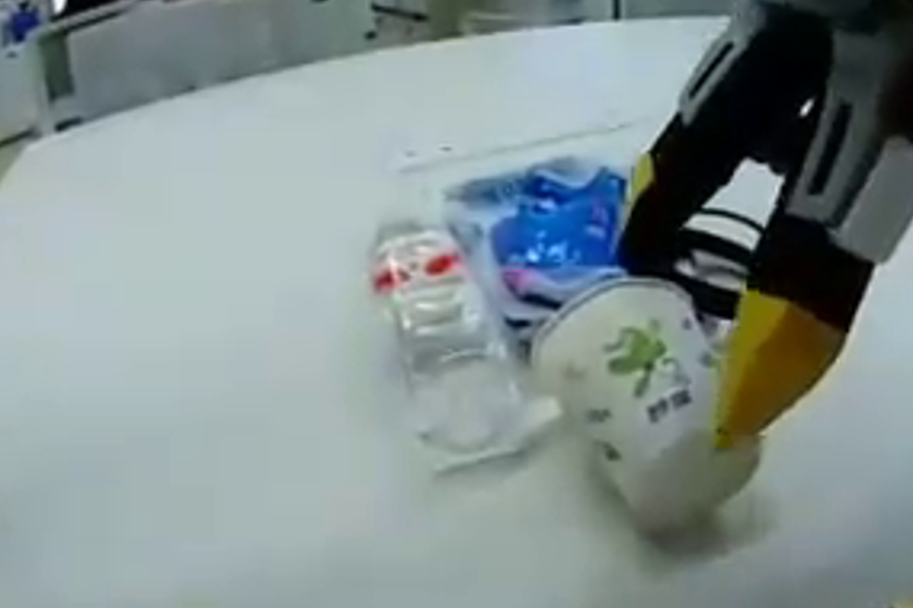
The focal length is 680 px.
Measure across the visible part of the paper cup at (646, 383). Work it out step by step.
Physical size ≈ 10.0 cm
Opposite edges: (583, 289), (726, 501)
Size in the image = √((726 − 583)² + (501 − 289)²) = 256 px
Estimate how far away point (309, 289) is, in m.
0.405
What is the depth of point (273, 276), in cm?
42.1
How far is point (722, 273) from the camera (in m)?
0.400
